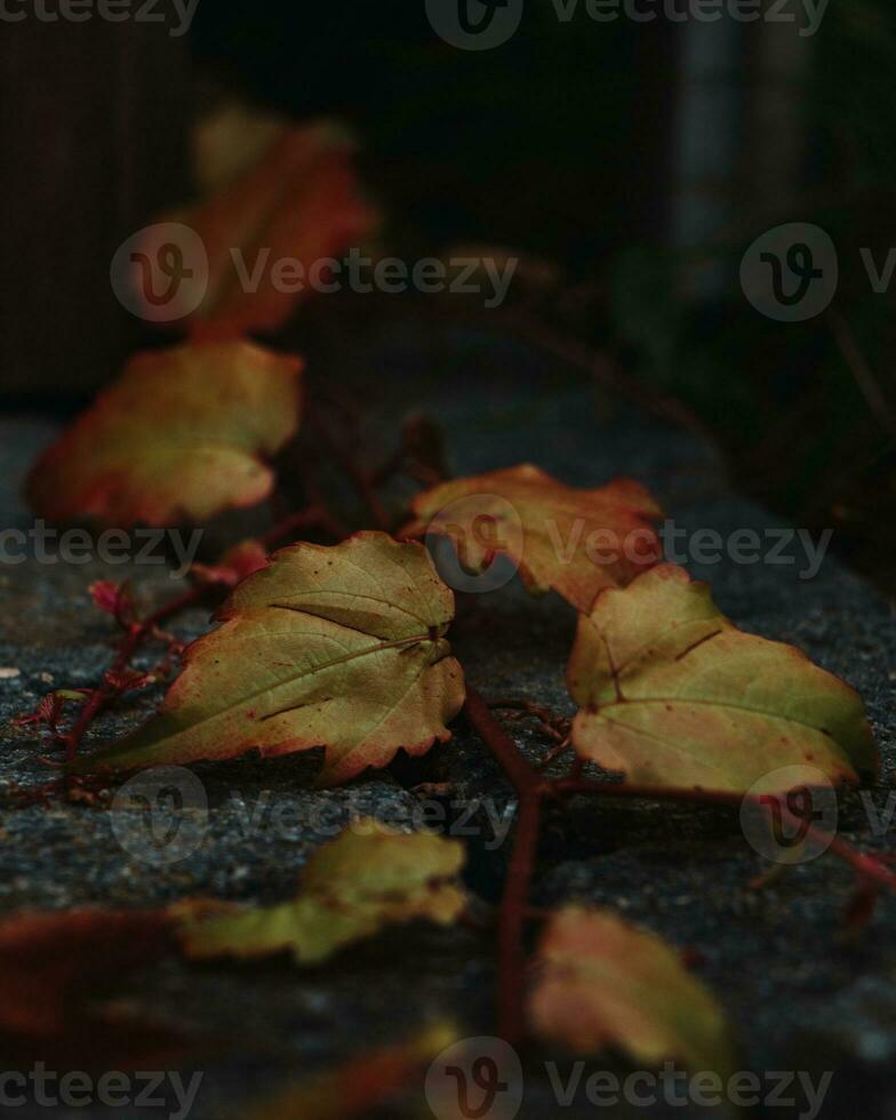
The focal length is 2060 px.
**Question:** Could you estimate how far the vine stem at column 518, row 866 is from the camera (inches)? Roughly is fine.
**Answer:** 12

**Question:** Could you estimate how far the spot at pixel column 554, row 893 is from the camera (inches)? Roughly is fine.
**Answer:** 13

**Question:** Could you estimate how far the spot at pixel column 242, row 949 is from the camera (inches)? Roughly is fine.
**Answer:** 12

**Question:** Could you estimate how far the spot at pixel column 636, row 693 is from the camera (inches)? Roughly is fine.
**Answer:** 13

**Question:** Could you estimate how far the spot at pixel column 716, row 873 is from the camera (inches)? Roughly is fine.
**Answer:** 13

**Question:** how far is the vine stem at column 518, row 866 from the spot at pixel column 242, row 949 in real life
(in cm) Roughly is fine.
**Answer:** 4

